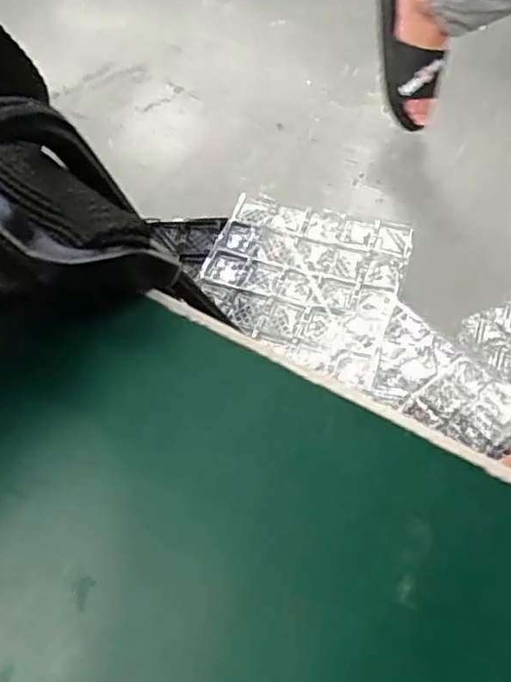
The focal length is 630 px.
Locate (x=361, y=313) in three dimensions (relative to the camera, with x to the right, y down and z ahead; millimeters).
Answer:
(160, -43, 929)

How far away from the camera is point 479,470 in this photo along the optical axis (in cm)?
8.3

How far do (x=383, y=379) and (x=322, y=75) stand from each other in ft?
2.433

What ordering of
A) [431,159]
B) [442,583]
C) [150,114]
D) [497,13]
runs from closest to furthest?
[442,583]
[497,13]
[431,159]
[150,114]

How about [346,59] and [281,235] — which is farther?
[346,59]

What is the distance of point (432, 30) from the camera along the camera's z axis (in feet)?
3.278

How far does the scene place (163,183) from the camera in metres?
1.123

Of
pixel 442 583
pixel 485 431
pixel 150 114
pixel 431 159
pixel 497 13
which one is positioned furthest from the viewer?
pixel 150 114

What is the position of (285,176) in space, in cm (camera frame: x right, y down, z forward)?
(5.7, -30.6, 113.8)

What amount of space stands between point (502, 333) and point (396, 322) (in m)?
0.158

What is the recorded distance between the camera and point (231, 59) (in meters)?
1.329

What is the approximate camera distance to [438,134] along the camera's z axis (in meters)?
1.116

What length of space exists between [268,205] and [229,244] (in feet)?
0.380

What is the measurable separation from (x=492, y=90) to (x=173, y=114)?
0.652 meters

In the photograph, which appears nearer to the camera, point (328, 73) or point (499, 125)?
point (499, 125)

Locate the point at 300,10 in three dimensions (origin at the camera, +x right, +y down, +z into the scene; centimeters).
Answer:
(11.0, -80.0, 145.0)

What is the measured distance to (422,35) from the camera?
101.1 cm

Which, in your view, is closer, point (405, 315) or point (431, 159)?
point (405, 315)

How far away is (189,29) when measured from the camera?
136.8cm

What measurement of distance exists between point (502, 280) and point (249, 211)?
44.1 centimetres

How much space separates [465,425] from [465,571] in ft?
2.588

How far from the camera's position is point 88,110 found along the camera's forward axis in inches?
50.33

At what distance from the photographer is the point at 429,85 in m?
1.045
